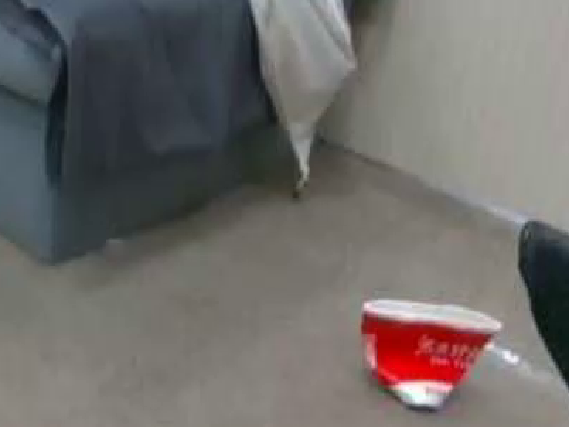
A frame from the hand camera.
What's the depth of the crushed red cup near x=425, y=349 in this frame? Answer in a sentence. Its depth is about 78.8 cm.
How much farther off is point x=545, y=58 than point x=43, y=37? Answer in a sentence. It's 47.9 cm farther away.
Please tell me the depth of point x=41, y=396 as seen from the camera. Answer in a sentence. That's 67.6 cm.
